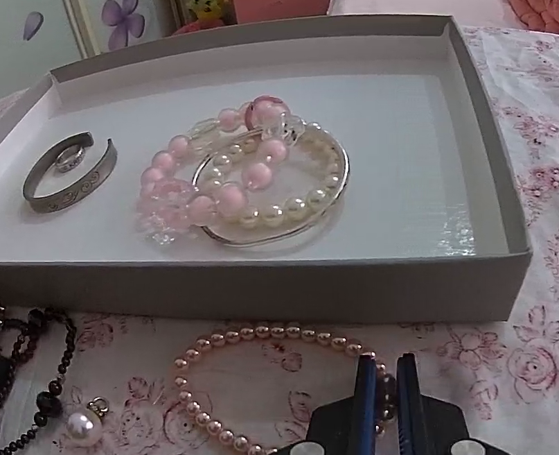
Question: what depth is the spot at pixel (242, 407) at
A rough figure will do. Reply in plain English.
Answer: 5 inches.

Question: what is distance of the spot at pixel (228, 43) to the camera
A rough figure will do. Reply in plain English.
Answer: Maybe 11 inches.

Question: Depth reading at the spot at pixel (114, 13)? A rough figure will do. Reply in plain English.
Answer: Its depth is about 61 inches.

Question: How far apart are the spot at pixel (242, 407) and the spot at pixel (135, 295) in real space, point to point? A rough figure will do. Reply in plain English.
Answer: Around 2 inches, point to point.

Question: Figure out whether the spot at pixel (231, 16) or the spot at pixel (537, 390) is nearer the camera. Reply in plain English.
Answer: The spot at pixel (537, 390) is the nearer one.

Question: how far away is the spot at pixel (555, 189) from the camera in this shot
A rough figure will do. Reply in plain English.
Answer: The spot at pixel (555, 189) sits about 6 inches away.

